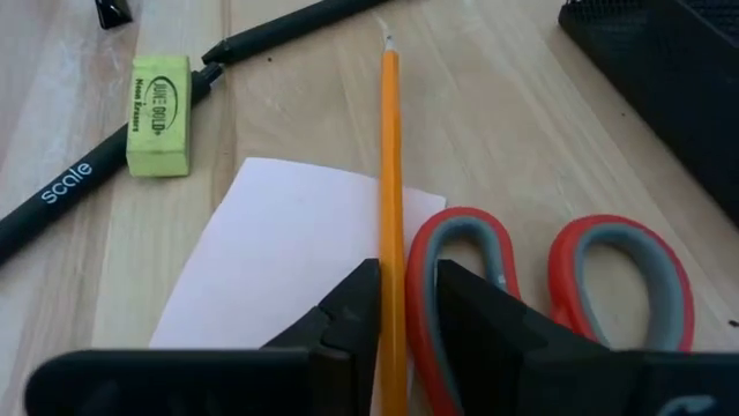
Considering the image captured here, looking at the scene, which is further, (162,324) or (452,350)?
(162,324)

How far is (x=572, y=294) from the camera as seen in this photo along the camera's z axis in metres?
0.101

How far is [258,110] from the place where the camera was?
0.154 meters

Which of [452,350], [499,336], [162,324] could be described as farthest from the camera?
[162,324]

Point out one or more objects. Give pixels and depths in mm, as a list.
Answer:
- black pen [69, 190]: 132 mm
- red-handled scissors [625, 288]: 110 mm
- yellow-green block [156, 98]: 140 mm
- orange pencil [390, 173]: 125 mm

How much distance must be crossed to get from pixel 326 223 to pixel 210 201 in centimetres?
4.4

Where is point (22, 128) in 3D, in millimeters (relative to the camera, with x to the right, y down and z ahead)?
(-148, -34, 157)

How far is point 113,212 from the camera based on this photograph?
0.440 ft

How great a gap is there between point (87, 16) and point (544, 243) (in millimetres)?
246

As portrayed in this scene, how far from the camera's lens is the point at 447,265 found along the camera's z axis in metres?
0.100

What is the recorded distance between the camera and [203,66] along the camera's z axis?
170mm

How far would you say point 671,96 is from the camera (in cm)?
12.8

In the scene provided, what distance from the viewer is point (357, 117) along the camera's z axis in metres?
0.149

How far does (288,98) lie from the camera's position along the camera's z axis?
0.514 feet

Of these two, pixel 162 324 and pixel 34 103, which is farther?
pixel 34 103

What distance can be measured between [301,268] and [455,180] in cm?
6.1

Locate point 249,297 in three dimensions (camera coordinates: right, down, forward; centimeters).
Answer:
(-3.7, 2.7, 11.3)

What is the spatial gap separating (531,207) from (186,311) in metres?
0.115
